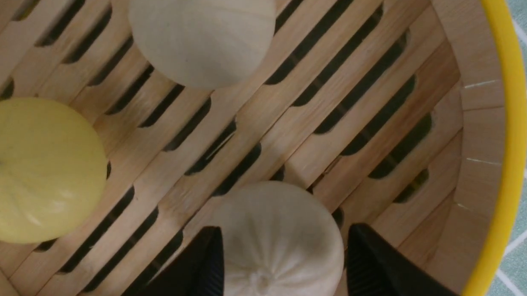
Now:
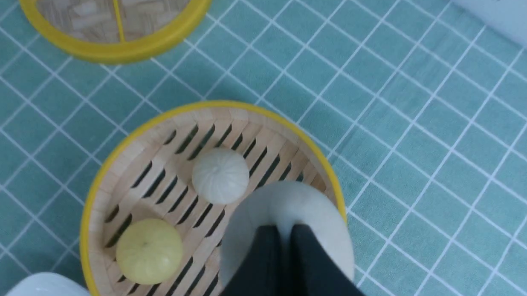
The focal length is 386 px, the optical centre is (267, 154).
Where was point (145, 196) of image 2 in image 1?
[42, 42]
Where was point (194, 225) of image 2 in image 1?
[143, 123]
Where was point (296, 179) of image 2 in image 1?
[386, 51]
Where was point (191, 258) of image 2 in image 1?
[130, 189]
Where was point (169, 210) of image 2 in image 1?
[92, 81]
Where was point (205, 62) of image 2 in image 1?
out of view
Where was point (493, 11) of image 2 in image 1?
out of view
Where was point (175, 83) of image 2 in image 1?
out of view
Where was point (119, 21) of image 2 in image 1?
out of view
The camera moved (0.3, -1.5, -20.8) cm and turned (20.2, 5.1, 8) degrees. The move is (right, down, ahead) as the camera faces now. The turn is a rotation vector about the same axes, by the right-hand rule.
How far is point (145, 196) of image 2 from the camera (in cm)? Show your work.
Same point in image 1: (42, 42)
Lens distortion: small
Without the rotation = (42, 42) rotated by (-20.2, -5.1, -8) degrees = (-5, 214)
Parallax in x = -5 - 145 = -150 px
Pixels from centre = -5 - 267 = -272 px
Depth = (focal length * move right - pixels from centre * move ahead) / parallax = (386 * 0.3 - (-272) * (-20.8)) / (-150) = (115.8 - 5657.6) / (-150) = -5541.8 / (-150) = 36.9 cm
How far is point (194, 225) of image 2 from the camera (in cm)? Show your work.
Same point in image 1: (143, 123)
Lens distortion: small
Without the rotation = (143, 123) rotated by (-20.2, -5.1, -8) degrees = (104, 285)
Parallax in x = 104 - 194 = -90 px
Pixels from centre = 104 - 267 = -163 px
Depth = (focal length * move right - pixels from centre * move ahead) / parallax = (386 * 0.3 - (-163) * (-20.8)) / (-90) = (115.8 - 3390.4) / (-90) = -3274.6 / (-90) = 36.4 cm
